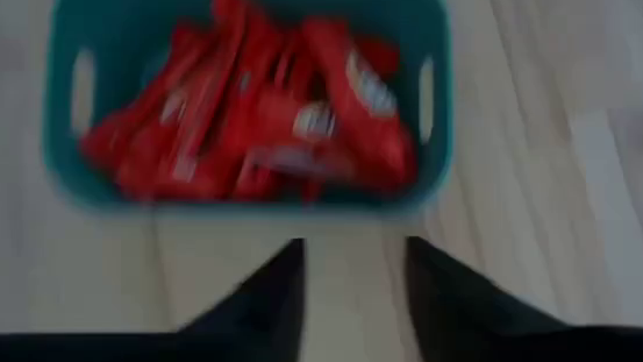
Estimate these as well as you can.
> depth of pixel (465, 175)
about 199 millimeters
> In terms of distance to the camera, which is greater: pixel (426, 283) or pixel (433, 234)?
pixel (433, 234)
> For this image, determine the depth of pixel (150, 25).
about 173 millimeters
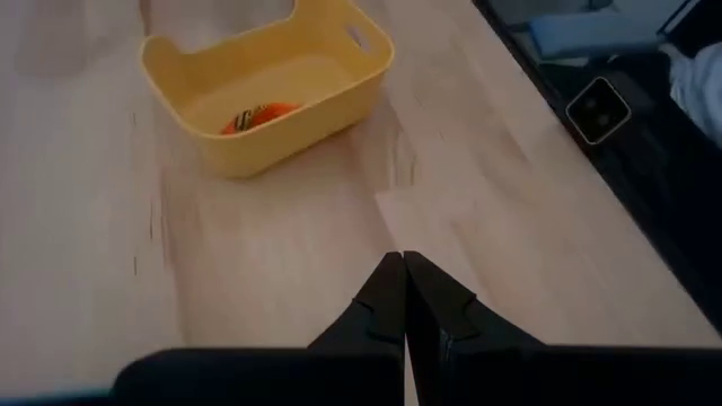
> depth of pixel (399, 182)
about 275 millimeters
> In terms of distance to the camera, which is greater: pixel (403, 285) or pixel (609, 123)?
pixel (609, 123)
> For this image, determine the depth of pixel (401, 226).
about 257 millimeters
